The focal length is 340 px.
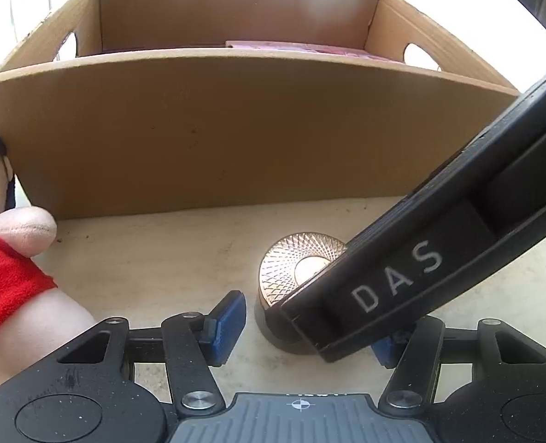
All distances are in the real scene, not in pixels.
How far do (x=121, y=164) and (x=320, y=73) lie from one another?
125 millimetres

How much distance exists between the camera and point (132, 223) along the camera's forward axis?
225mm

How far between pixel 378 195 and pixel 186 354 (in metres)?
0.21

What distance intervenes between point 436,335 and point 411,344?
11 millimetres

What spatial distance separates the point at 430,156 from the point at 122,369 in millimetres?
235

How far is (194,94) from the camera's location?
0.535ft

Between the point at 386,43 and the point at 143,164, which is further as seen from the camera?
the point at 386,43

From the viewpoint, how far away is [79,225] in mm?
217

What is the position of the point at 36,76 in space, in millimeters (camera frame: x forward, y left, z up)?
(130, 119, 71)

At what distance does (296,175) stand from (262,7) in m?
0.27

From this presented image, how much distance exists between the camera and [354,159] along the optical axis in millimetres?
225

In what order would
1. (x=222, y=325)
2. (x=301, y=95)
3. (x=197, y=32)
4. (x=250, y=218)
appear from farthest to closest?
(x=197, y=32)
(x=250, y=218)
(x=301, y=95)
(x=222, y=325)

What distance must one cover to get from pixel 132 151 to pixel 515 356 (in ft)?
0.66

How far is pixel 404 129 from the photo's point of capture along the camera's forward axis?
20.6 cm

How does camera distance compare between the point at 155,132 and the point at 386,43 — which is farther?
the point at 386,43

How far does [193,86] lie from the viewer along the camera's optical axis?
0.16 metres

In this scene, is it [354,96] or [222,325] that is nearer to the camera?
[222,325]

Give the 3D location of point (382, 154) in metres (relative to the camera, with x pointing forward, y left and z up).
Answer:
(0.223, -0.074, 0.046)

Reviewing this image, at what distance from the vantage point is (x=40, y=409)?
1.94 inches

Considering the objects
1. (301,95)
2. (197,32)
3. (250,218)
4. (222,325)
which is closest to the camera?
(222,325)

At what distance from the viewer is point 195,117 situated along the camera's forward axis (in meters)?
0.17

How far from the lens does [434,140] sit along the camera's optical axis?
0.22 meters

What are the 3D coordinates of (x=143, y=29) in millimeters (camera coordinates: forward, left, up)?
(350, 162, 232)
